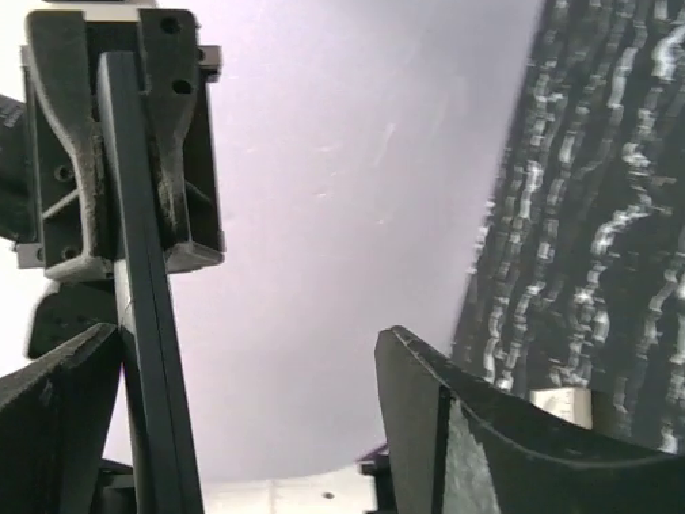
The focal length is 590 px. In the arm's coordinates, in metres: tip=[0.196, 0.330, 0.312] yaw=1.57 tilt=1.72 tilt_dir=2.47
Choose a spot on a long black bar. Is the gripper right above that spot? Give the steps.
Long black bar: at (143, 277)
Spot straight below the gripper: right of the image
Offset right in the image ~ 0.012 m, after correcting for the viewing angle (in raw pixels, the point is left of the landing spot)
Offset up in the image ~ -0.009 m
Image right, in the arm's axes = (cos(yaw), sin(yaw)) = (cos(1.57), sin(1.57)) = (0.001, 1.000)
Image up, in the arm's axes = (-sin(yaw), cos(yaw)) = (-1.000, 0.001)
Move = offset right * image right + offset up * image up = 0.012 * (0.001, 1.000) + (-0.009) * (-1.000, 0.001) = (0.009, 0.012) m
Goal = tip + move = (0.196, 0.330) + (0.009, 0.012) = (0.205, 0.342) m
Length of the move = sqrt(0.009**2 + 0.012**2) = 0.015 m
Lined up (within 0.02 m)? 0.015 < 0.02, so yes
